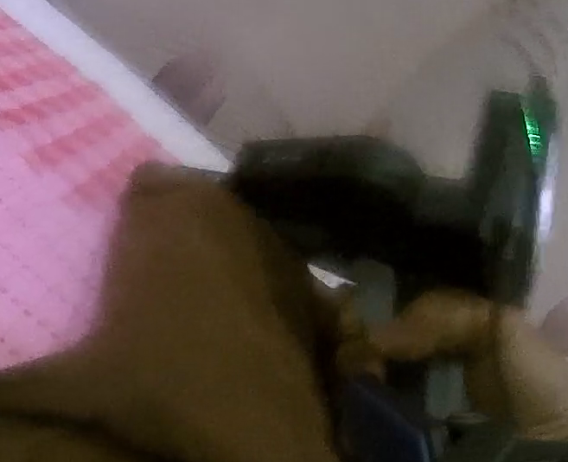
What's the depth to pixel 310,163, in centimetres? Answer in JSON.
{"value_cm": 25.5}
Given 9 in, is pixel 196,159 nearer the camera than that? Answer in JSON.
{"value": false}
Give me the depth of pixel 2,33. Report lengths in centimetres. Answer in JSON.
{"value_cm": 36.5}
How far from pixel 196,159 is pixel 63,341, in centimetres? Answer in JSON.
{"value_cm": 26.6}
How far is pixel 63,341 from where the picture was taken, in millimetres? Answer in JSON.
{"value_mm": 206}
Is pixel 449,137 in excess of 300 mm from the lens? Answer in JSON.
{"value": true}
